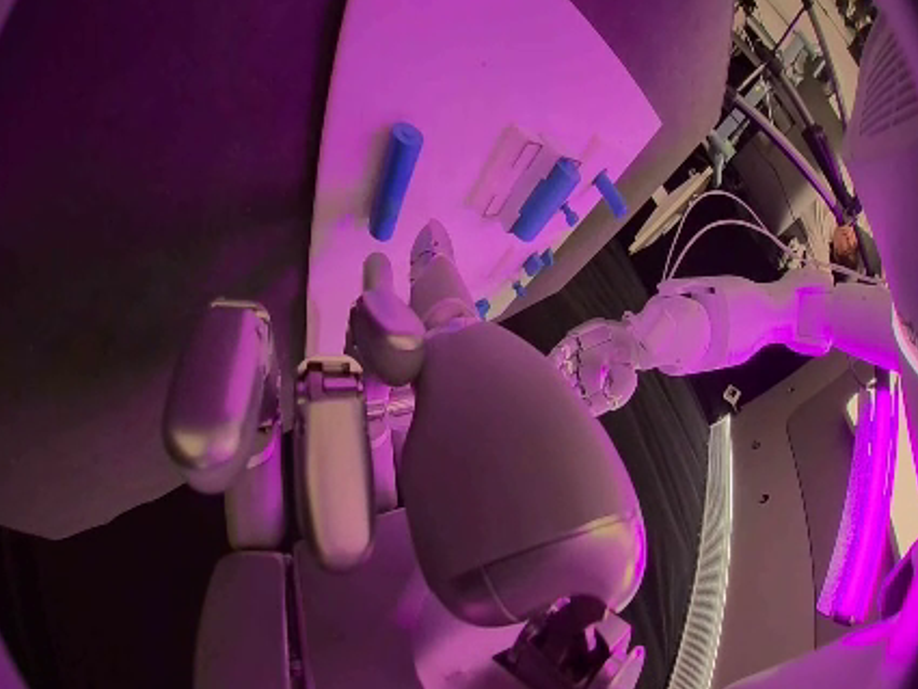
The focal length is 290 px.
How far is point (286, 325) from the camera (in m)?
0.18
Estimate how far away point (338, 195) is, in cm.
12.3
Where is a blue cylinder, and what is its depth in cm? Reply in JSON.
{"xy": [405, 145], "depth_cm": 10.6}
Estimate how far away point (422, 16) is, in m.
0.08
